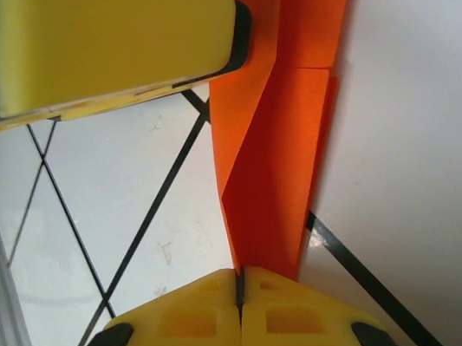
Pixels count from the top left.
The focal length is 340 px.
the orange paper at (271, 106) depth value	3 in
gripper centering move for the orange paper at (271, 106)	right by 0 in, up by 2 in
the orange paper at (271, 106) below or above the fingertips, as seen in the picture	above
